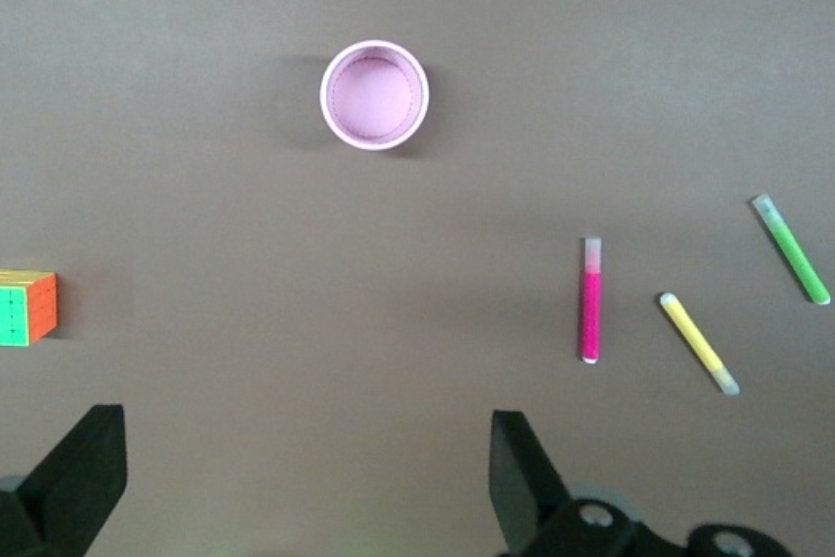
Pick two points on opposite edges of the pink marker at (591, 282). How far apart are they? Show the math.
True span ≈ 13.0 cm
Endpoints: (591, 237), (591, 362)
Span in pixels = 362 - 237 = 125 px
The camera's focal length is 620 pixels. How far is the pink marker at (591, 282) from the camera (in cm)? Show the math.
Depth = focal length × true span / span in pixels = 620 × 13.0 / 125 = 64.5 cm
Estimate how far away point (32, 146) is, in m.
0.625
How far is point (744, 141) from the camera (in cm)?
61.1
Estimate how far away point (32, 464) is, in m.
0.684
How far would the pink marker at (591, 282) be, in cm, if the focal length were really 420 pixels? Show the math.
Depth = focal length × true span / span in pixels = 420 × 13.0 / 125 = 43.7 cm
